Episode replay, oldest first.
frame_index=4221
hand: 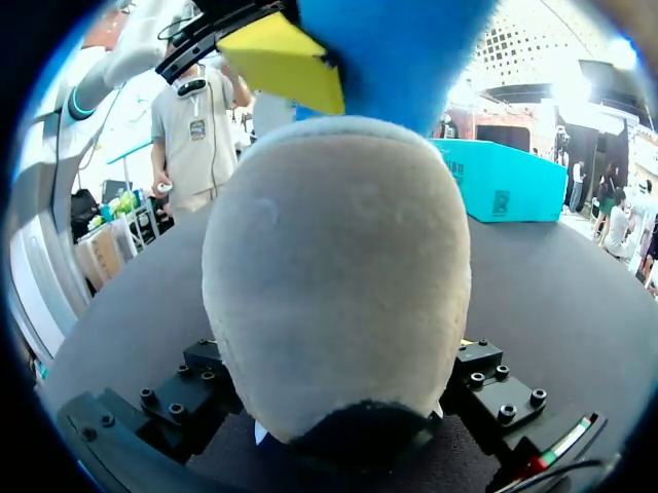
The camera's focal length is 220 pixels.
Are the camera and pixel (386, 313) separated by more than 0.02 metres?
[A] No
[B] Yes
B
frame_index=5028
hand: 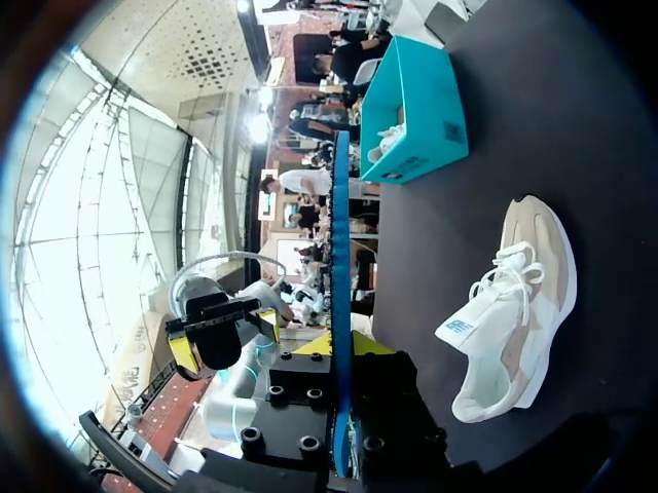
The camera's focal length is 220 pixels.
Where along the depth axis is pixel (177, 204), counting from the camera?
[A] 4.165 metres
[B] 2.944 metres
A
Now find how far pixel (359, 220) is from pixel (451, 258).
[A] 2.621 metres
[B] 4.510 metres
A
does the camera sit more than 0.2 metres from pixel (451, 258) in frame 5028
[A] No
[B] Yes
B
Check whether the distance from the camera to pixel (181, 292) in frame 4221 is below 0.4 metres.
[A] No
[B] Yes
B
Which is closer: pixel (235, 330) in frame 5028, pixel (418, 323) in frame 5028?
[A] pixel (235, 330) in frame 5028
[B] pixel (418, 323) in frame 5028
A
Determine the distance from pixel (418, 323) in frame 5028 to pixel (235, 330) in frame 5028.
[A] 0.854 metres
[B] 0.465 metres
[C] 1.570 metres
B
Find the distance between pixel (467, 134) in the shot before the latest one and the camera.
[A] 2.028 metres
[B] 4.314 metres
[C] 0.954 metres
B
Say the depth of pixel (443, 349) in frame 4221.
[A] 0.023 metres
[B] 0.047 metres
B
